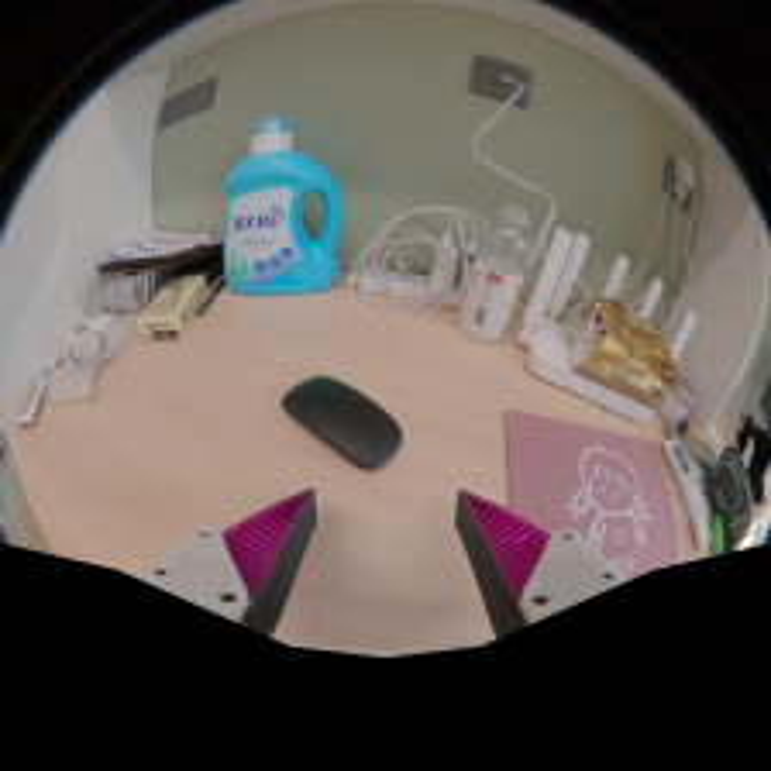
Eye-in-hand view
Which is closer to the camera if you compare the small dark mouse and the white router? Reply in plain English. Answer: Of the two, the small dark mouse and the white router, the one nearest the camera is the small dark mouse.
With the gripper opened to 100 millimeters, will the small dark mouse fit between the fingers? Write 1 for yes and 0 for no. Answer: 1
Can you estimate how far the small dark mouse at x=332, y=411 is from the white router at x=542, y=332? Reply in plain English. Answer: The Euclidean distance from the white router at x=542, y=332 to the small dark mouse at x=332, y=411 measures 304 millimeters.
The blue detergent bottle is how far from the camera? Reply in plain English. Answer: The camera's distance to the blue detergent bottle comes out to 365 millimeters.
